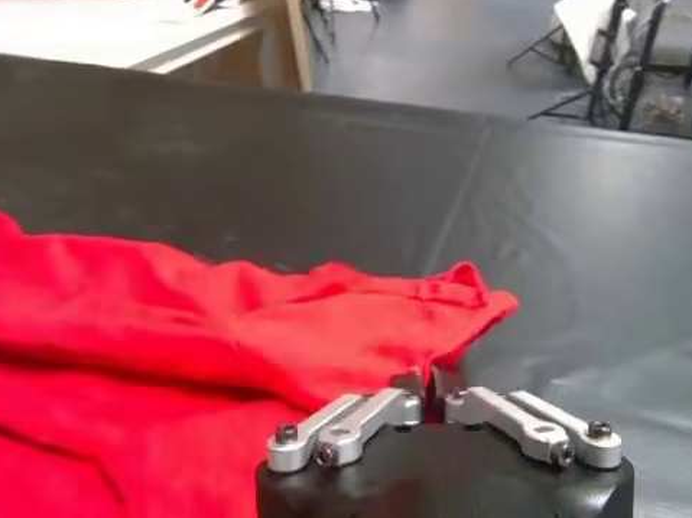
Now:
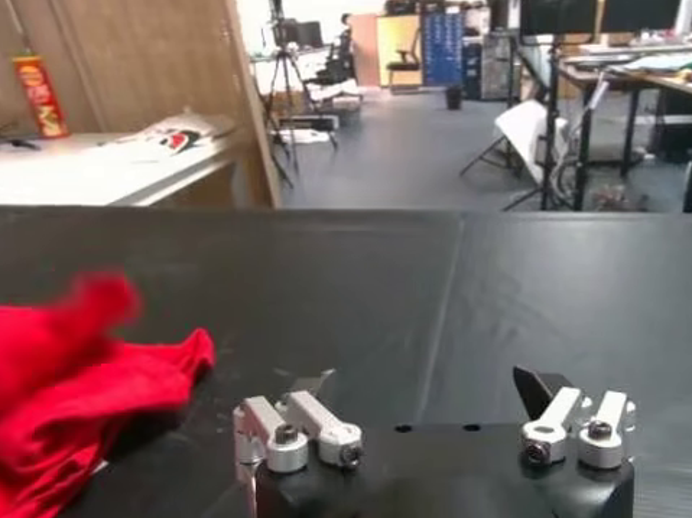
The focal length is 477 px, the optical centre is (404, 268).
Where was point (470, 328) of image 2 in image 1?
[472, 245]
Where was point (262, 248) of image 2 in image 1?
[276, 134]
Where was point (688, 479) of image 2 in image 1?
[653, 425]
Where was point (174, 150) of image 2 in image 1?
[198, 11]
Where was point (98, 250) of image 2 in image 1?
[113, 118]
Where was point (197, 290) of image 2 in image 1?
[206, 173]
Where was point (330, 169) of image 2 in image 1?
[369, 45]
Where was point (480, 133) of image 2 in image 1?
[536, 19]
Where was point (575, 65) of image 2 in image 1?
out of view
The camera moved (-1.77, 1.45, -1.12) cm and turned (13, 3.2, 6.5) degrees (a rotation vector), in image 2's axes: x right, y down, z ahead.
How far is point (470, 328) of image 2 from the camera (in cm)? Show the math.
Match in image 1: (472, 245)
Lens distortion: small
Corrected for the turn = (472, 245) rotated by (-13, -3.2, -6.5) degrees = (449, 348)
Disparity in x = 449 - 470 = -21 px
Pixels from centre = 449 - 404 = 45 px
Depth = (focal length · move right - pixels from centre · move ahead) / disparity = (477 · (-1.77) - 45 · (-1.12)) / (-21) = (-844.29 - (-50.4)) / (-21) = -793.89 / (-21) = 37.8 cm
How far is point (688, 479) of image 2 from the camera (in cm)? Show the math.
Match in image 1: (653, 425)
Lens distortion: small
Corrected for the turn = (653, 425) rotated by (-13, -3.2, -6.5) degrees = (666, 518)
Disparity in y = 518 - 479 = 39 px
Pixels from centre = 518 - 268 = 250 px
Depth = (focal length · move down - pixels from centre · move ahead) / disparity = (477 · 1.45 - 250 · (-1.12)) / 39 = (691.65 - (-280)) / 39 = 971.65 / 39 = 24.9 cm
